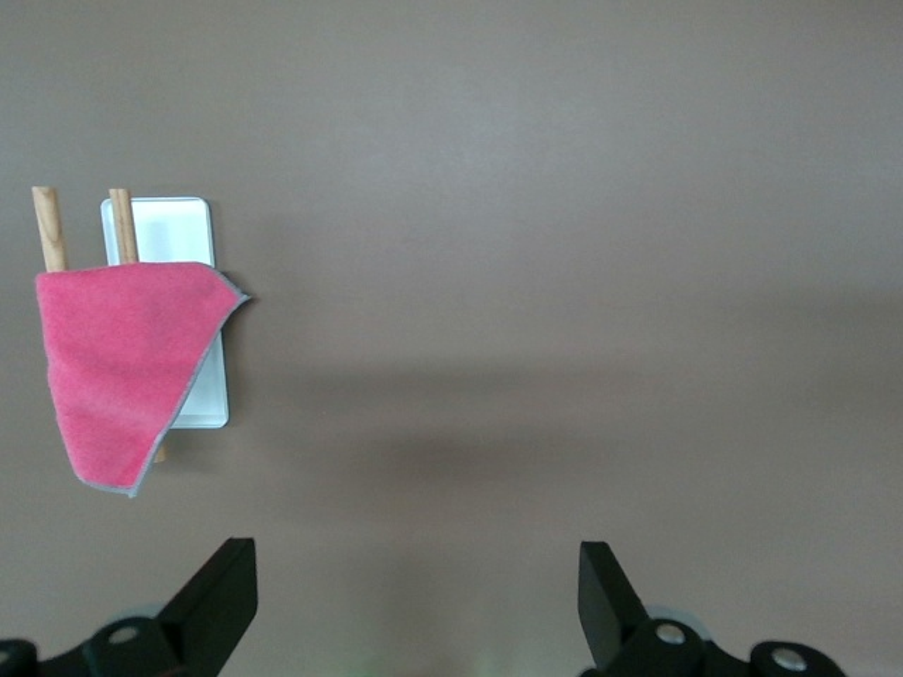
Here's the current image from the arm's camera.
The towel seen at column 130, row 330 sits 15.9 inches from the gripper's fingertips.
